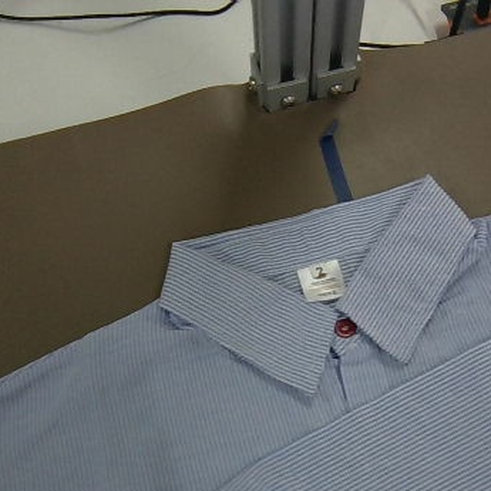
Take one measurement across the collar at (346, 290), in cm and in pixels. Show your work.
Real span: about 15.8 cm
Edges: (202, 328), (460, 261)
Span in pixels = sqrt((460 - 202)^2 + (328 - 261)^2) = 267 px
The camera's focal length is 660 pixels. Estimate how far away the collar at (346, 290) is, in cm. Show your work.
Depth = focal length * real span / span in pixels = 660 * 15.8 / 267 = 39.1 cm
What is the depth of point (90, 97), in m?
0.576
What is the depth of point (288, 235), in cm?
40.7
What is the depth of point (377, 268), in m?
0.393
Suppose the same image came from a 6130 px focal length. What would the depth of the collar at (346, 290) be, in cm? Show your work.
Depth = focal length * real span / span in pixels = 6130 * 15.8 / 267 = 362.7 cm
